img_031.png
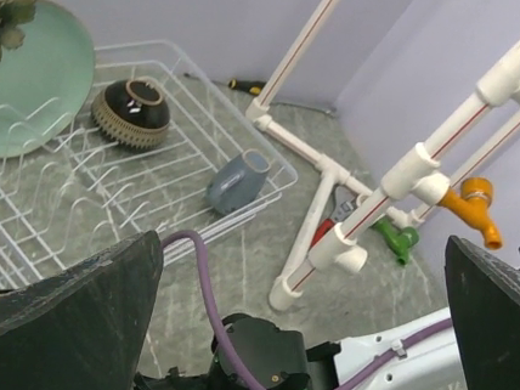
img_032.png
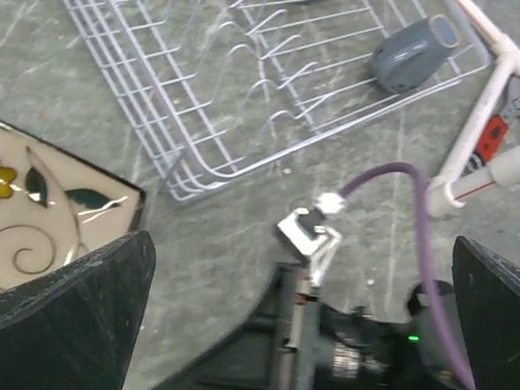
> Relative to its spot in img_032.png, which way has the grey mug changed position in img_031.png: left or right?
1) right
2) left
2
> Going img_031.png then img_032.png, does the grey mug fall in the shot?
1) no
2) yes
1
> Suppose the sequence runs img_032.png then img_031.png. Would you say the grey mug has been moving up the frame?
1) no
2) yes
1
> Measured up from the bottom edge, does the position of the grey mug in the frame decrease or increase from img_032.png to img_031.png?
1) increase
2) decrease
2
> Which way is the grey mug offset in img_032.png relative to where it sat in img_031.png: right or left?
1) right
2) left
1
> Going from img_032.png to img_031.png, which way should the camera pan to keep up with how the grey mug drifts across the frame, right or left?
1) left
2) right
1
